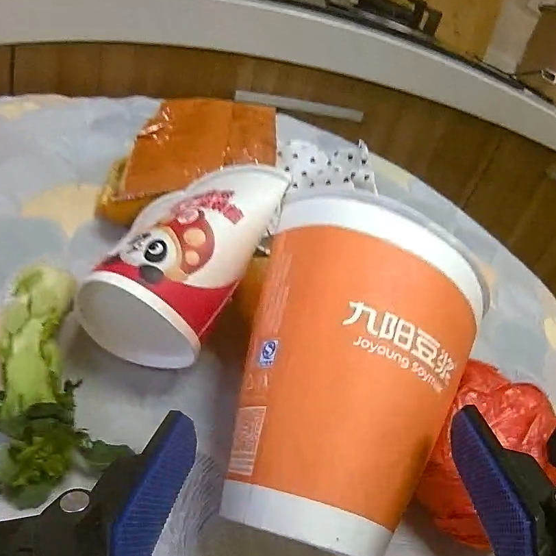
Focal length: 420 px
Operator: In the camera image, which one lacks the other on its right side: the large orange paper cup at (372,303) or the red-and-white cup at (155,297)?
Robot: the large orange paper cup
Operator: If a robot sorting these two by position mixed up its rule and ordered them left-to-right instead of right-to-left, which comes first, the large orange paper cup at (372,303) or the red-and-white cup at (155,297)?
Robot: the red-and-white cup
